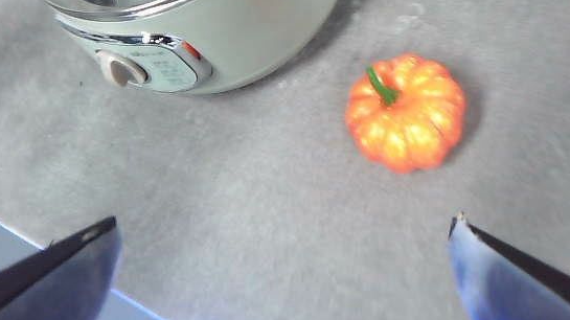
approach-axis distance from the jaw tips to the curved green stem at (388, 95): 188 mm.
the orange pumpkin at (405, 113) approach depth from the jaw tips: 183 mm.
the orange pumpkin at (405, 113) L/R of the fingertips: Right.
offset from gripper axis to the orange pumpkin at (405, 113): 80 mm to the right / 26 mm down.
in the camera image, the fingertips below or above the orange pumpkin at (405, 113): Below.
